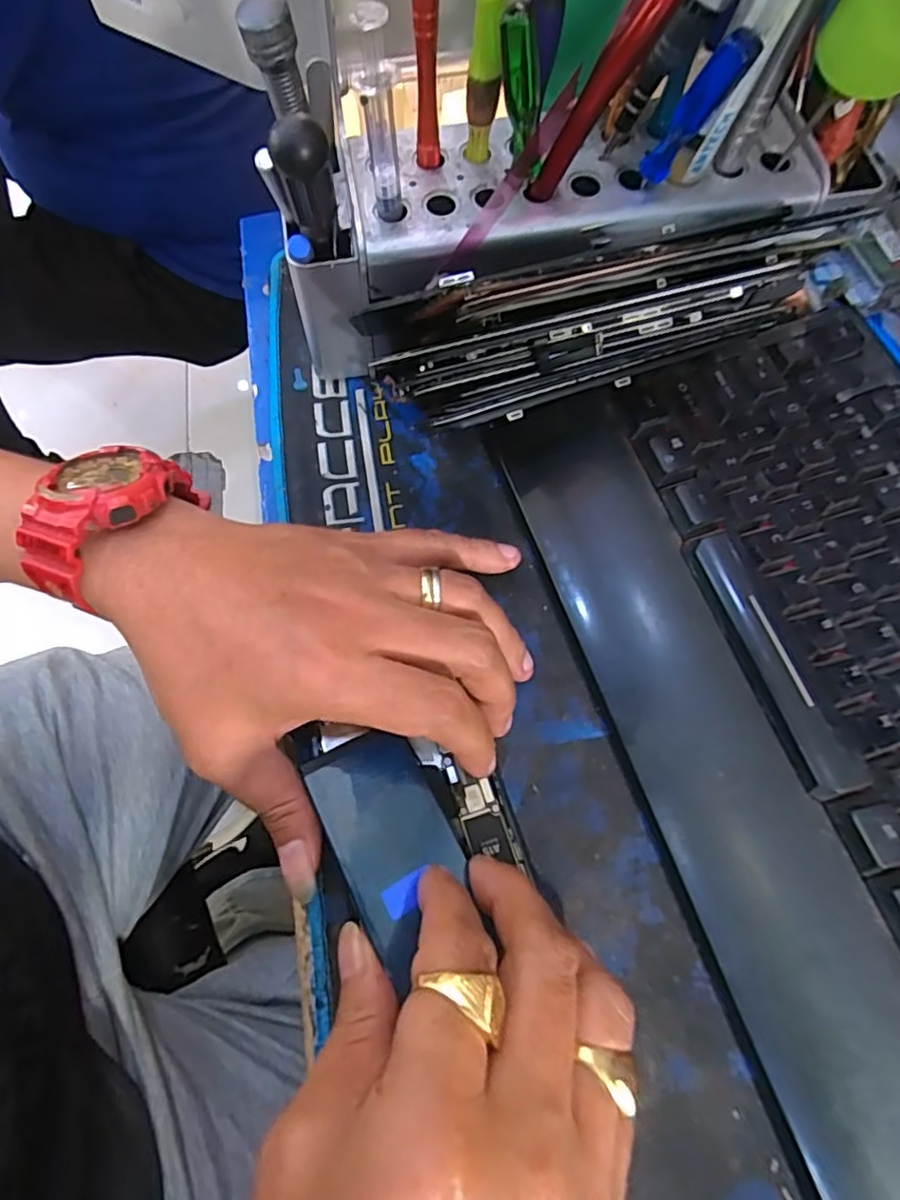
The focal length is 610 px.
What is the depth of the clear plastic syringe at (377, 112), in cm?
22.0
